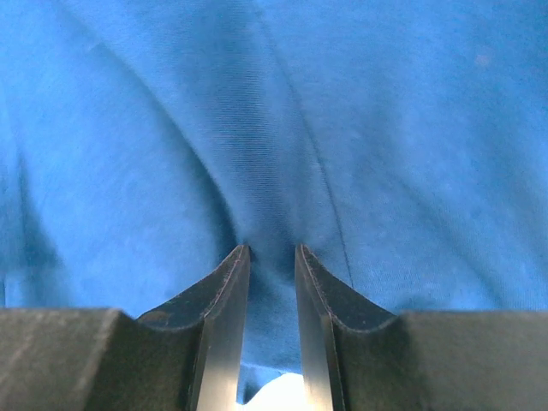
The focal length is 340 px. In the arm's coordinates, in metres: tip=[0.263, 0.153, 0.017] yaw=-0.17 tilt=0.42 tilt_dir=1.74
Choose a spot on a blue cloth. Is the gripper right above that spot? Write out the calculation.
Blue cloth: pixel (372, 132)
Where the gripper would land: (271, 252)
Gap right in the image ≈ 0.037 m
Gap up in the image ≈ 0.054 m
Image right, in the arm's axes = (cos(yaw), sin(yaw)) = (cos(-0.17), sin(-0.17)) = (0.986, -0.169)
Image up, in the arm's axes = (-sin(yaw), cos(yaw)) = (0.169, 0.986)
Move = gap right * image right + gap up * image up = 0.037 * (0.986, -0.169) + 0.054 * (0.169, 0.986) = (0.046, 0.047) m
New position = tip + move = (0.263, 0.153) + (0.046, 0.047) = (0.309, 0.200) m
Distance to move = sqrt(0.046^2 + 0.047^2) = 0.066 m
Lined up (within 0.02 m)? 0.066 >= 0.02, so no
